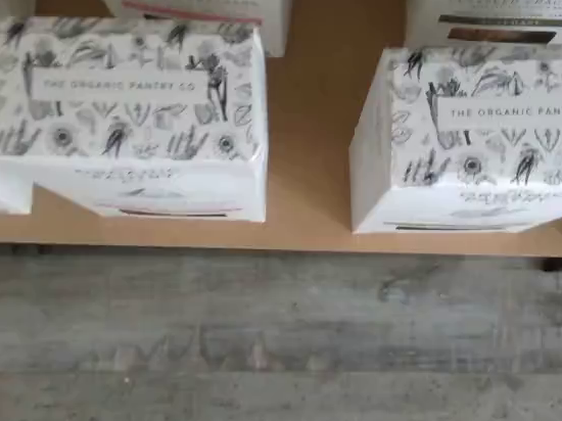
> For pixel (x=447, y=274) and pixel (x=543, y=108), which is farther from the camera? Tell me briefly.
That's pixel (x=447, y=274).
> For pixel (x=302, y=195) and pixel (x=166, y=22), which is farther from the camera? Tell me briefly.
That's pixel (x=302, y=195).
> For pixel (x=174, y=336) and pixel (x=114, y=5), which is farther from the camera? Tell me briefly.
That's pixel (x=174, y=336).
> What's the camera depth reading for pixel (x=502, y=355)? Tell me briefly.
About 503 millimeters.
> How long would a straight line from pixel (x=166, y=22) to pixel (x=114, y=5) be? Tell me briefly.
Around 157 millimeters, point to point.
> what is distance between pixel (x=302, y=195) and pixel (x=502, y=355)
Tell me briefly.
Looks like 216 millimeters.
> What's the straight distance from pixel (x=543, y=108) over to pixel (x=447, y=274)? Tell me briefly.
I get 266 millimeters.
